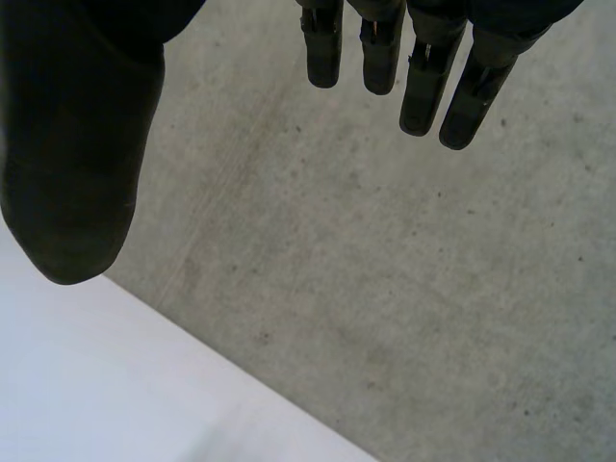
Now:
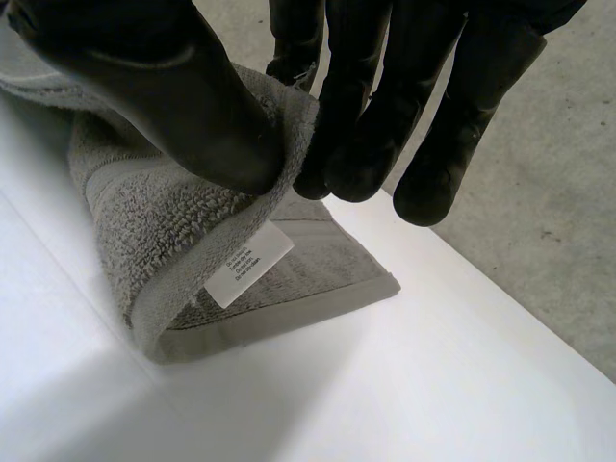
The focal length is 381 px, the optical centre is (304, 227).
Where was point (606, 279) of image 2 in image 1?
[421, 416]
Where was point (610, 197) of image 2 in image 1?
[408, 349]
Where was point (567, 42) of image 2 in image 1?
[353, 233]
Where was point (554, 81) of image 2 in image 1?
[351, 261]
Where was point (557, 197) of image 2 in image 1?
[372, 353]
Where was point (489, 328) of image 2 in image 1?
out of view
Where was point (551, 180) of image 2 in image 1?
[365, 339]
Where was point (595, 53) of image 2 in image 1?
[373, 241]
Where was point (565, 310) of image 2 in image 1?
[399, 448]
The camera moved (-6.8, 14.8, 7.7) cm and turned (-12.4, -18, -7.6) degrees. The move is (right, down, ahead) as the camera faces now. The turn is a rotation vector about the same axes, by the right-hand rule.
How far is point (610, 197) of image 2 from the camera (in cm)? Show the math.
In image 1: (408, 349)
Lens distortion: small
Corrected for the turn = (408, 349) rotated by (12.4, 18, 7.6) degrees = (530, 295)
Disparity in y = 295 - 197 = 98 px
Pixels from centre = 295 - 227 = 68 px
Depth = (focal length × move down - pixels from centre × move ahead) / disparity = (381 × 14.8 - 68 × 7.7) / 98 = (5638.8 - 523.6) / 98 = 5115.2 / 98 = 52.2 cm
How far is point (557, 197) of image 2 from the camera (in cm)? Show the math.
In image 1: (372, 353)
Lens distortion: small
Corrected for the turn = (372, 353) rotated by (12.4, 18, 7.6) degrees = (487, 291)
Disparity in y = 291 - 197 = 94 px
Pixels from centre = 291 - 227 = 64 px
Depth = (focal length × move down - pixels from centre × move ahead) / disparity = (381 × 14.8 - 64 × 7.7) / 94 = (5638.8 - 492.8) / 94 = 5146 / 94 = 54.7 cm
